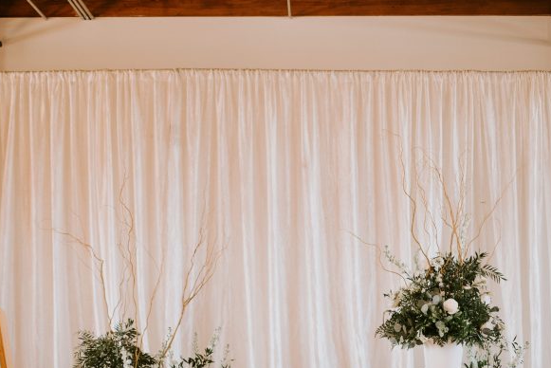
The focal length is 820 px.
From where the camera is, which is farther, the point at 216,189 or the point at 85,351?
the point at 216,189

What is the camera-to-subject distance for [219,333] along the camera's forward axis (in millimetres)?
6392

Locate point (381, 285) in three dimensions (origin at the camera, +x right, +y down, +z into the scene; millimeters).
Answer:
(843, 809, 6435)

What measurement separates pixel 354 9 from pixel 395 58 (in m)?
0.52

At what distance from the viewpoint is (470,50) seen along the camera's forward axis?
6853 millimetres

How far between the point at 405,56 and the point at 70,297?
3348mm

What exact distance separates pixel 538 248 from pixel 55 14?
14.3ft

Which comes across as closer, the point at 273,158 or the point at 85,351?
the point at 85,351

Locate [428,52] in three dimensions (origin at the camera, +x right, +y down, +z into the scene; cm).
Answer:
(128, -109, 686)

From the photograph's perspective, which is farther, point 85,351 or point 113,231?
point 113,231

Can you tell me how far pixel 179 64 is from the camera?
6.88 meters

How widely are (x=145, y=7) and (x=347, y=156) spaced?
6.78ft

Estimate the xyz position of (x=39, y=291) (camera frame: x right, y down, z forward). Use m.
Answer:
(-1.85, 0.85, 6.51)

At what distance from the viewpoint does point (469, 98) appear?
667 cm

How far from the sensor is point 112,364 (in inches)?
201

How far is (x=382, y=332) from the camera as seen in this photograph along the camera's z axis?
5288mm

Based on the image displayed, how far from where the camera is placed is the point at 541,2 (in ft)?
22.4

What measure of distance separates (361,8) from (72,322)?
3.45 metres

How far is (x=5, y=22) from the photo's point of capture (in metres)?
7.01

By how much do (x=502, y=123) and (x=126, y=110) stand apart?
3.05 m

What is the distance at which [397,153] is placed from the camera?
21.7ft
